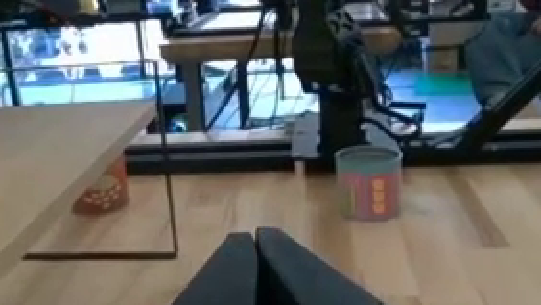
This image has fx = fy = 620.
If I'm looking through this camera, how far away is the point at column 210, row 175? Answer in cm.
76.9 centimetres
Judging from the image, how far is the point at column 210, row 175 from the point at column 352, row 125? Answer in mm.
181 millimetres
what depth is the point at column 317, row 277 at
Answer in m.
0.086 metres
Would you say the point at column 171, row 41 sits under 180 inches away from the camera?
yes
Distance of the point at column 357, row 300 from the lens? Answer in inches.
3.1 inches
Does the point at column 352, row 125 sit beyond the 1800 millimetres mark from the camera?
no
